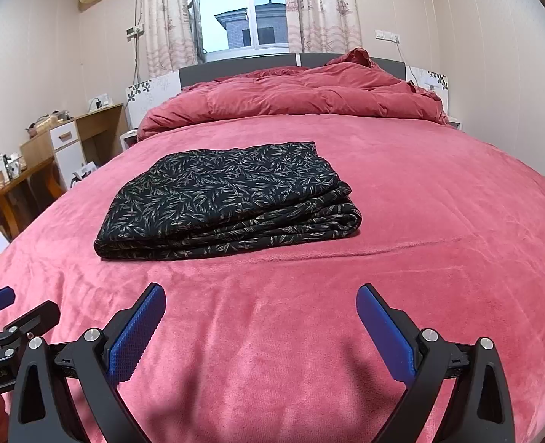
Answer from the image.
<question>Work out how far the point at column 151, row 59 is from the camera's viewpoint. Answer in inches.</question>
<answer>54.2 inches</answer>
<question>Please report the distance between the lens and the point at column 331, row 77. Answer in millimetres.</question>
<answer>1175 millimetres</answer>
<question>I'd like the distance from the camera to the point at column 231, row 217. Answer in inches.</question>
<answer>9.1 inches</answer>
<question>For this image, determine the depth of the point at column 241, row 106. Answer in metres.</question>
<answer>0.943 metres</answer>
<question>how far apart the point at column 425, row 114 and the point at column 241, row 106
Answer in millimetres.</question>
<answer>912 millimetres</answer>
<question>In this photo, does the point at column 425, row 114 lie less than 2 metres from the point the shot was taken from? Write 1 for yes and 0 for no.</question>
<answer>1</answer>
